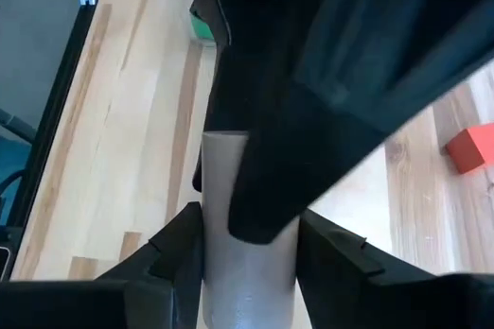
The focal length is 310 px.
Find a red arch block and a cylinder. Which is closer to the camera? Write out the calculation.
Red arch block: pixel (473, 145), depth ≈ 23.1 cm
Cylinder: pixel (250, 269), depth ≈ 8.2 cm
Depths: 8.2 < 23.1
Closer: cylinder
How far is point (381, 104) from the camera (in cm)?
6.3
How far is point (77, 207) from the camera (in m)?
0.285
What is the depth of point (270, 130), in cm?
6.3
